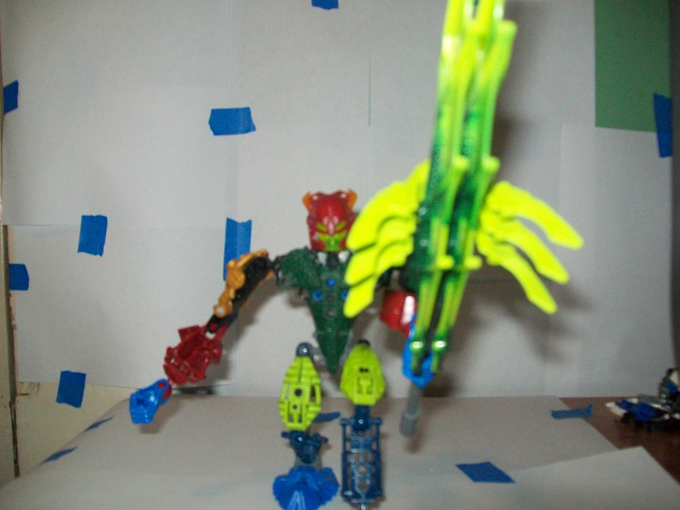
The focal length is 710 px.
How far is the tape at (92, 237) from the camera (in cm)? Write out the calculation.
Edge pixels: (96, 215), (91, 254)
Actual size ≈ 3.8 cm
Size in the image = √((96 - 91)² + (254 - 215)²) = 39 px
Depth = focal length × actual size / size in the image = 710 × 3.8 / 39 = 69.2 cm
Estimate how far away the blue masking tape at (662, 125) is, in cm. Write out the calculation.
Edge pixels: (662, 95), (665, 157)
Actual size ≈ 5.8 cm
Size in the image = √((665 - 662)² + (157 - 95)²) = 62 px
Depth = focal length × actual size / size in the image = 710 × 5.8 / 62 = 66.4 cm
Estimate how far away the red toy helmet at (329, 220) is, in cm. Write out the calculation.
Edge pixels: (338, 190), (338, 252)
Actual size ≈ 3.8 cm
Size in the image = 252 - 190 = 62 px
Depth = focal length × actual size / size in the image = 710 × 3.8 / 62 = 43.5 cm
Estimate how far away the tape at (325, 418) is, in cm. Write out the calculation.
Edge pixels: (313, 419), (340, 415)
Actual size ≈ 2.3 cm
Size in the image = √((340 - 313)² + (419 - 415)²) = 27 px
Depth = focal length × actual size / size in the image = 710 × 2.3 / 27 = 60.5 cm
